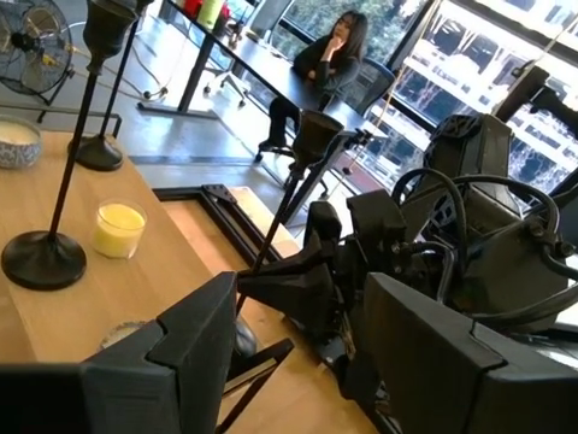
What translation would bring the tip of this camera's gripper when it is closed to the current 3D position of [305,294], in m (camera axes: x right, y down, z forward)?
(0.009, 0.041, 0.199)

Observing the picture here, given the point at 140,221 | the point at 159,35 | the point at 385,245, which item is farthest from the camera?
the point at 159,35

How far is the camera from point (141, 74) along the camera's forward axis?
327.4cm

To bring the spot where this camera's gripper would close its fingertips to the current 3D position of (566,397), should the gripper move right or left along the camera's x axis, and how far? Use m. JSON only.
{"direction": "right", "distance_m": 0.028}

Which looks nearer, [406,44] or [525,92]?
[525,92]

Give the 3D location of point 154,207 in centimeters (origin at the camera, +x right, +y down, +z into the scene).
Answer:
(-17.2, -1.1, 48.8)

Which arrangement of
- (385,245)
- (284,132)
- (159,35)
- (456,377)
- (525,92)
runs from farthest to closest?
(159,35)
(284,132)
(525,92)
(385,245)
(456,377)

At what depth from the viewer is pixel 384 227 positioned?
0.971ft

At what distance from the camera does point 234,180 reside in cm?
275.5

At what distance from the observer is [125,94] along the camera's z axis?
2906 mm

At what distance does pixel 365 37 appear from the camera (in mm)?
2551

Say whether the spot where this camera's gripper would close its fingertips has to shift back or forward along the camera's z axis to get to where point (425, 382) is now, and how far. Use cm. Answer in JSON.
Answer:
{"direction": "back", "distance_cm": 3.5}

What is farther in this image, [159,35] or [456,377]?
[159,35]

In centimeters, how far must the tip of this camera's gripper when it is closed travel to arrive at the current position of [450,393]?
5.0

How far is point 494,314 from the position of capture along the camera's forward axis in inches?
10.73

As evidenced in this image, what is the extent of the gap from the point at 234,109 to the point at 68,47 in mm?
1616

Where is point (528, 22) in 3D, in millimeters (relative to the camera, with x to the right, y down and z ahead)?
(1718, -1403, 2916)

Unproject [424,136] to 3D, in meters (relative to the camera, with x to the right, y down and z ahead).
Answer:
(1.100, -0.654, 3.262)

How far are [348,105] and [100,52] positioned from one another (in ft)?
9.62

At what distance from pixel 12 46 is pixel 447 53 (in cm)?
302.2

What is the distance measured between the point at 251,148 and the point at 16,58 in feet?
5.68

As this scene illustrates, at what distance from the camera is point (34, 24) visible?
81.19 inches

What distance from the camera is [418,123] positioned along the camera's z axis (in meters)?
3.27

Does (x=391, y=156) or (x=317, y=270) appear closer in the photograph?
(x=317, y=270)

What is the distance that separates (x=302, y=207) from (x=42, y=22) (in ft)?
6.13

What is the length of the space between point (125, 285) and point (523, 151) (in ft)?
10.69

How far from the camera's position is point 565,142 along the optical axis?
285.2 centimetres
